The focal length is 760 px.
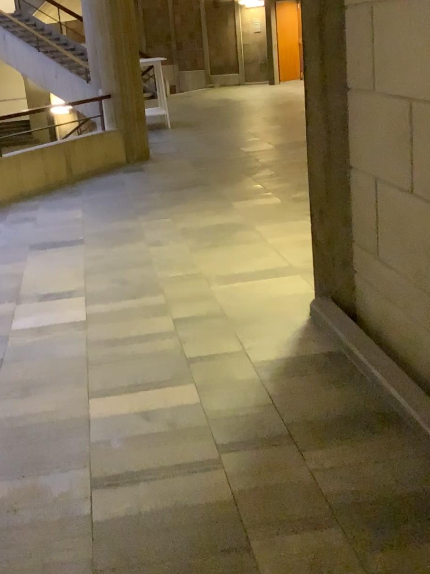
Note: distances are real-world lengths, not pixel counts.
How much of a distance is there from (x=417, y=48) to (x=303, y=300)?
6.29 ft

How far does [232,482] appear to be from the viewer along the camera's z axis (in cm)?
279

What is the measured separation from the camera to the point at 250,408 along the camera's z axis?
3321 mm

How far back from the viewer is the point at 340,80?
388 centimetres

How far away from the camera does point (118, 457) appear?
301cm

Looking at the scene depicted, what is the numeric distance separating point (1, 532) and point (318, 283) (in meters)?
2.42

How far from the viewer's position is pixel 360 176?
3.82 metres

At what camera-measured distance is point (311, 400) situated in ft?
11.0

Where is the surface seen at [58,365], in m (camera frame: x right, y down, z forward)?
(-0.81, 0.40, 3.89)

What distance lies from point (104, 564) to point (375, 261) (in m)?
2.05

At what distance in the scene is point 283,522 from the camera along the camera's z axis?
2.56 m

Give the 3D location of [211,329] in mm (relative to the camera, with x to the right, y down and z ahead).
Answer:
(-20, 233, 4204)

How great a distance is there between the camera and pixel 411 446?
295cm

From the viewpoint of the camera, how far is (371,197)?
3.72 metres

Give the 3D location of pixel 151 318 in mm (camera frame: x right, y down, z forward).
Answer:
(-373, 185, 4416)
